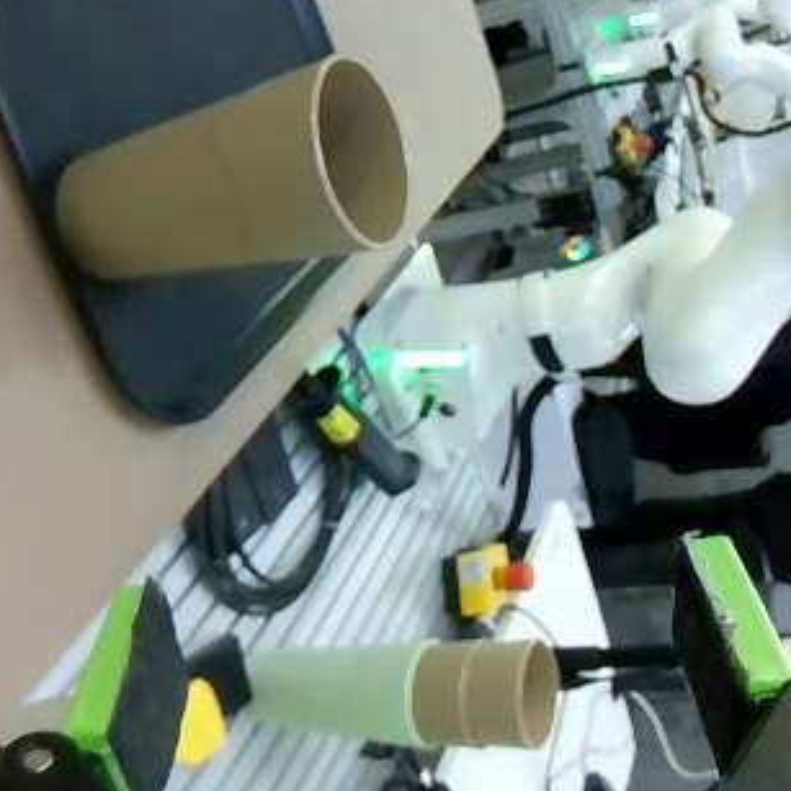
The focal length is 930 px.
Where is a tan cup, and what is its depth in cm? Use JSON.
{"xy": [284, 171], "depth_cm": 35.7}
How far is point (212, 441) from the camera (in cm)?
50.6
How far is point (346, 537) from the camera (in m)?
0.892
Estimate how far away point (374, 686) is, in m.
0.683
